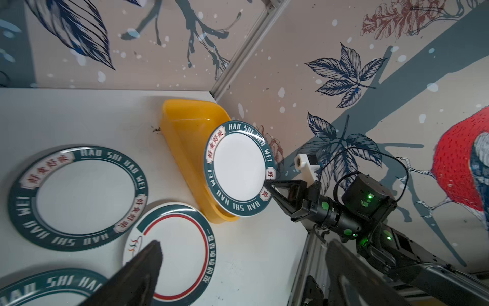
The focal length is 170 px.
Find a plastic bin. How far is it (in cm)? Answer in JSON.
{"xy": [191, 120], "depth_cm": 57.7}
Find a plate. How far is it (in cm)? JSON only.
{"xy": [174, 223], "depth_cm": 37.3}
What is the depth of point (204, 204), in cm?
40.5
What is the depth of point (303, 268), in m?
0.566
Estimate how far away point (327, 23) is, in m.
0.542
